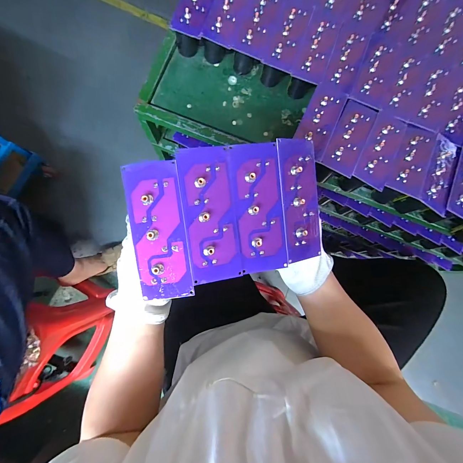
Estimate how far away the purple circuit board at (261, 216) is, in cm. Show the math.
Endpoints: (251, 143), (265, 271)
Real size ≈ 13.9 cm
Apparent size = √((265 − 251)² + (271 − 143)²) = 129 px
Focal length ≈ 240 px
Depth = focal length × real size / apparent size = 240 × 13.9 / 129 = 25.9 cm
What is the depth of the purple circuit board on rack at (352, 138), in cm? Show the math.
Endpoints: (363, 104), (335, 170)
Real size ≈ 11.4 cm
Apparent size = √((363 − 335)² + (170 − 104)²) = 72 px
Depth = focal length × real size / apparent size = 240 × 11.4 / 72 = 38.0 cm
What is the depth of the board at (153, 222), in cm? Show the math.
Endpoints: (147, 161), (167, 299)
Real size ≈ 14.0 cm
Apparent size = √((167 − 147)² + (299 − 161)²) = 139 px
Depth = focal length × real size / apparent size = 240 × 14.0 / 139 = 24.2 cm
